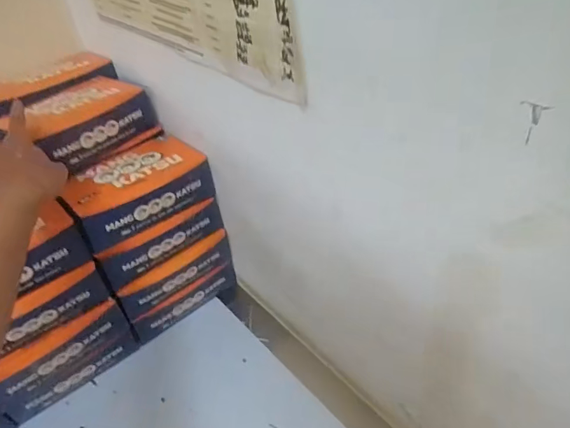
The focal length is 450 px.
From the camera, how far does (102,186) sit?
0.547m

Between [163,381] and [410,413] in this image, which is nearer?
[410,413]

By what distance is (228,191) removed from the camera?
24.40 inches

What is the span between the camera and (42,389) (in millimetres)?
575

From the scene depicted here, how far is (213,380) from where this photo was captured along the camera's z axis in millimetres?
622

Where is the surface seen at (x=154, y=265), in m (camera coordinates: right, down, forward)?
(-0.179, 0.070, 0.609)

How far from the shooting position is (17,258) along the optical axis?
33.9 cm

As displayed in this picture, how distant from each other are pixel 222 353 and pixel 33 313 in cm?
25.8

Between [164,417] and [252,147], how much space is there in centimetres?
37.3

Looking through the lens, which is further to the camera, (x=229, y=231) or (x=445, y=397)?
(x=229, y=231)

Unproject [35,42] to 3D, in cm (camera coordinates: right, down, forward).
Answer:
(-41.0, -28.0, 73.2)

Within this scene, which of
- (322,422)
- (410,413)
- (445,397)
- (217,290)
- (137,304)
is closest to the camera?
(445,397)

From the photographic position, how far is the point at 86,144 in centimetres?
57.2

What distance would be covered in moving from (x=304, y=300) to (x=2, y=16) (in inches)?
24.73

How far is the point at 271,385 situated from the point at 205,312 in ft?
0.523

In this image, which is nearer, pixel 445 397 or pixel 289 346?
pixel 445 397

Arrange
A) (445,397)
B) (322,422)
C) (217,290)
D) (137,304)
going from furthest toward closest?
(217,290) > (137,304) > (322,422) > (445,397)

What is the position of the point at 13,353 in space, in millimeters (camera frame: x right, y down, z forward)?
(-316, 161, 518)

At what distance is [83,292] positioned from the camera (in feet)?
1.804

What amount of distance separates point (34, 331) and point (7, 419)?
14.0 cm

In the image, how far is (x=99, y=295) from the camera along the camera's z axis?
0.569 meters

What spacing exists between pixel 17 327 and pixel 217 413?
0.267 meters

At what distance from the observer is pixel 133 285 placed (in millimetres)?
602
